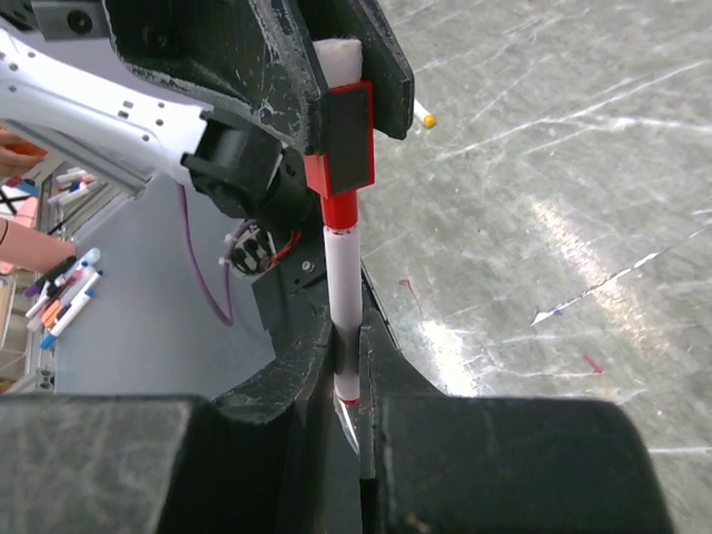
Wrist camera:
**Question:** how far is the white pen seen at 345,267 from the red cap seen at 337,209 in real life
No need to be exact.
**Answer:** 2 centimetres

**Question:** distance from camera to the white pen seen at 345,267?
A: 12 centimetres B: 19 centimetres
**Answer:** A

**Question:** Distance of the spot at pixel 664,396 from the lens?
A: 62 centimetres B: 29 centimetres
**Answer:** B

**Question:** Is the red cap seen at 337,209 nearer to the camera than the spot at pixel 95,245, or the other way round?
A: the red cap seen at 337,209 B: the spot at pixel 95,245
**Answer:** A

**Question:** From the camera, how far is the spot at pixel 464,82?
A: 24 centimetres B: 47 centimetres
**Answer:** B

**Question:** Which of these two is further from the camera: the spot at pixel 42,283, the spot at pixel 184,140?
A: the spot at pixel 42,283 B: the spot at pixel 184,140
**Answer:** A

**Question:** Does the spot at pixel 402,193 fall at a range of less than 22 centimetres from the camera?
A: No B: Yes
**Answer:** A

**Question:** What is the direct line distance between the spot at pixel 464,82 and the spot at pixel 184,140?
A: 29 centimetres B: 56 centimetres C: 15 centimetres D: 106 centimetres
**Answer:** A

